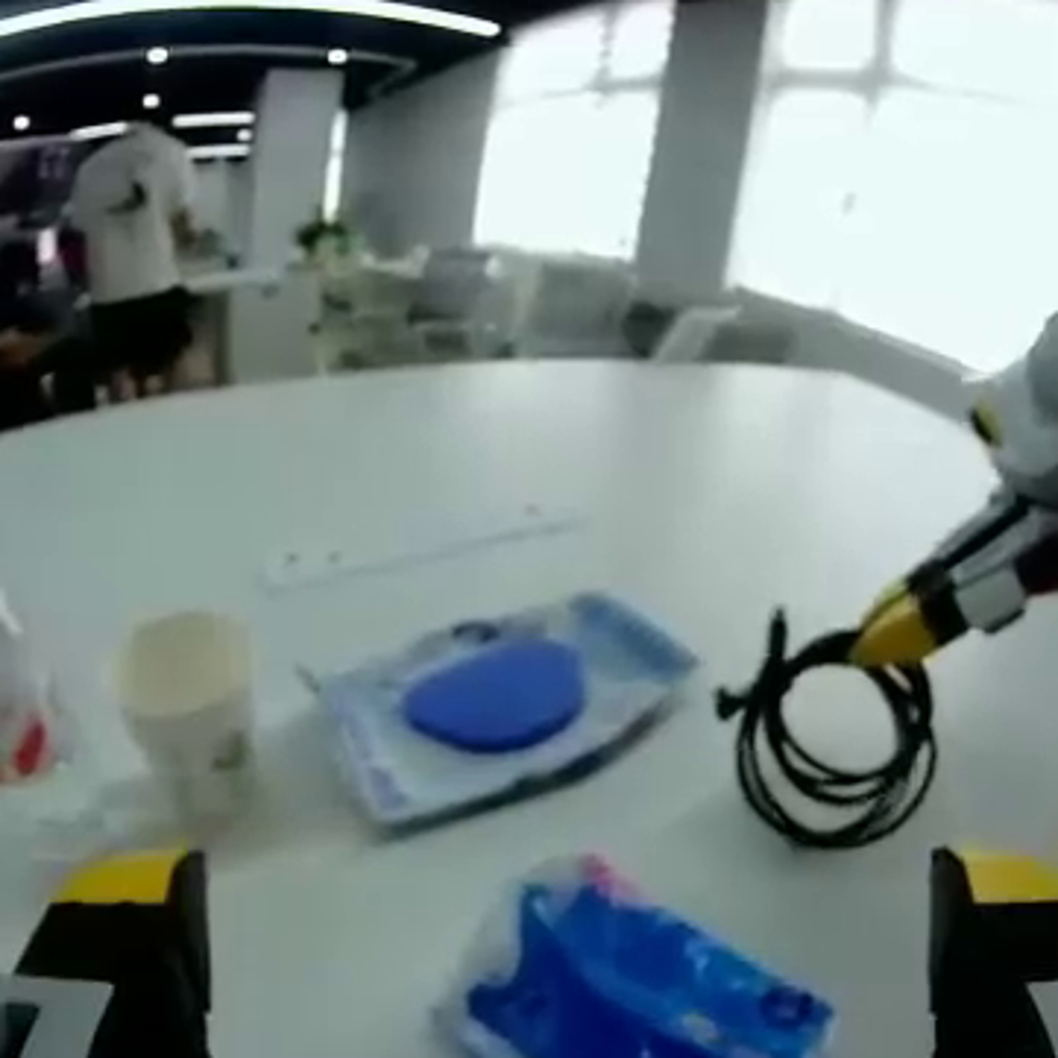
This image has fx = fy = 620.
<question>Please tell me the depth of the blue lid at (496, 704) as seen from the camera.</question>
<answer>~33.3 cm.</answer>
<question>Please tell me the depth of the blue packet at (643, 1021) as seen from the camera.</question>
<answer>~17.2 cm.</answer>
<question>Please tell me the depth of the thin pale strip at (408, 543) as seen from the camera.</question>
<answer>~49.1 cm.</answer>
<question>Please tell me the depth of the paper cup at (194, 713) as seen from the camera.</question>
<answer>~20.8 cm.</answer>
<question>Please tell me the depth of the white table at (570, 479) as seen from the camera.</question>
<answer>~65.0 cm.</answer>
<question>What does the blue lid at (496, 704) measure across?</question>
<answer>~10.0 cm.</answer>
